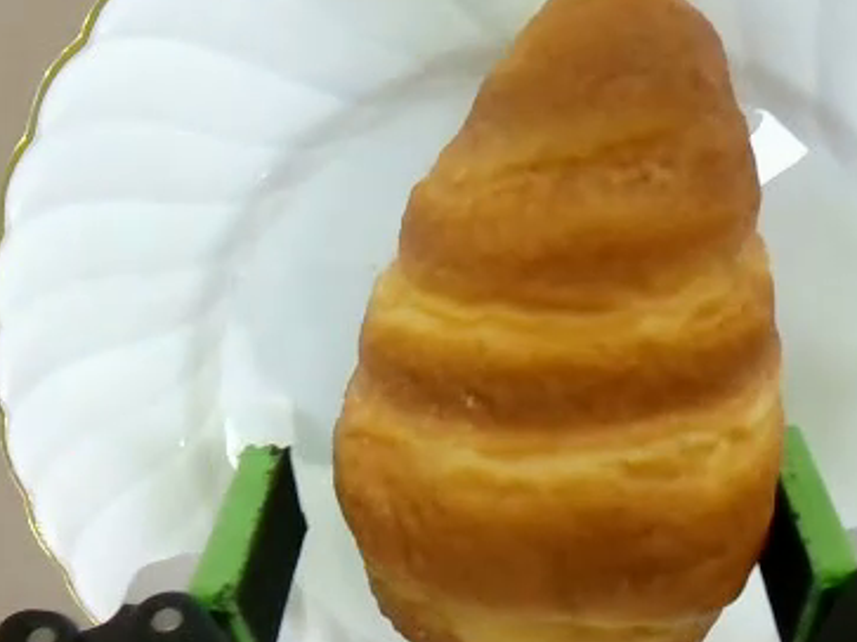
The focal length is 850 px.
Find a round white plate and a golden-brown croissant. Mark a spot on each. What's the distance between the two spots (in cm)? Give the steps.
Round white plate: pixel (192, 114), depth ≈ 13.0 cm
Golden-brown croissant: pixel (563, 352), depth ≈ 10.4 cm
Offset in the image plane ≈ 6.5 cm
Depth offset = 13.0 - 10.4 = 2.6 cm
Straight-line distance = sqrt(offset in the image plane^2 + depth offset^2) = sqrt(6.5^2 + 2.6^2) = 7.0 cm
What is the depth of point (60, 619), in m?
0.090
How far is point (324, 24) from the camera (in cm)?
12.5
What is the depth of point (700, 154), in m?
0.105
